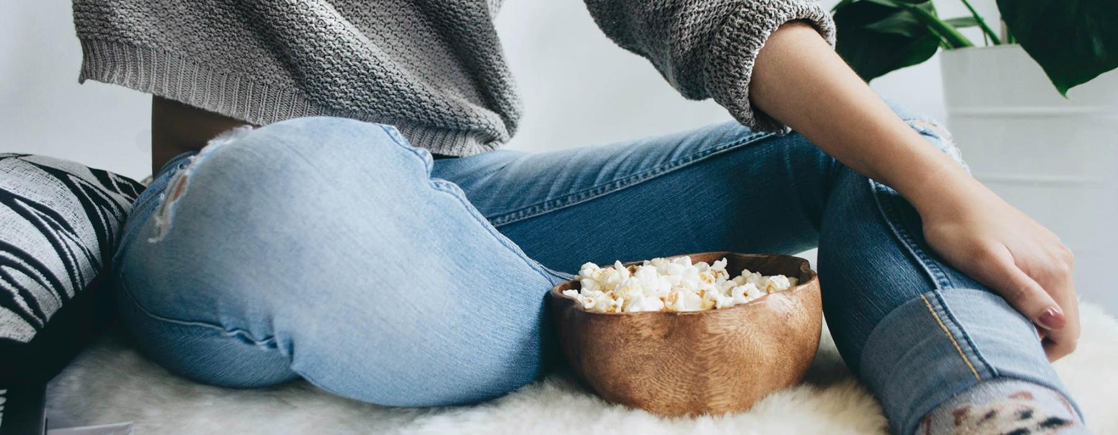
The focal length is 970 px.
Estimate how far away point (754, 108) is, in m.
0.797
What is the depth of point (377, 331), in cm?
59.5
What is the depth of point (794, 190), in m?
0.837
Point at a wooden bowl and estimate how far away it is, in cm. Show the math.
Position in the image: (697, 345)
Opposite edges: (569, 362), (820, 327)
Apparent size = √((820 − 569)² + (362 − 327)²) = 253 px
Actual size ≈ 16.2 cm
Distance from the camera = focal length × actual size ÷ apparent size = 970 × 16.2 ÷ 253 = 62.1 cm
